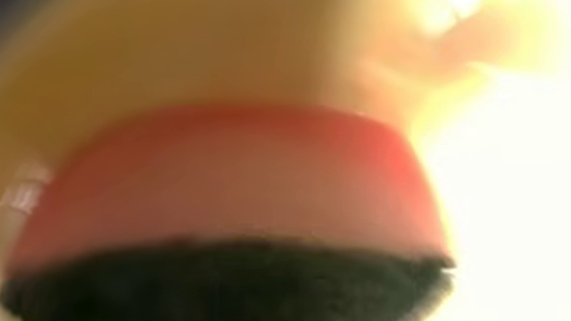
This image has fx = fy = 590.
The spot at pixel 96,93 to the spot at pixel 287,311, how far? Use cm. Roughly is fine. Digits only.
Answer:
4
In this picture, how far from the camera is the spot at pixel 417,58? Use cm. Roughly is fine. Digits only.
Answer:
9
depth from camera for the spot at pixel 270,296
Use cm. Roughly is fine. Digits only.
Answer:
8
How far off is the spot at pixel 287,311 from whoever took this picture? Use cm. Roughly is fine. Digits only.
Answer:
8
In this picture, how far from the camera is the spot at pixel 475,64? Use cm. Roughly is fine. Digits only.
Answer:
9
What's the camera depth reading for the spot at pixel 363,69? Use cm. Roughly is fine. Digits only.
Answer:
9
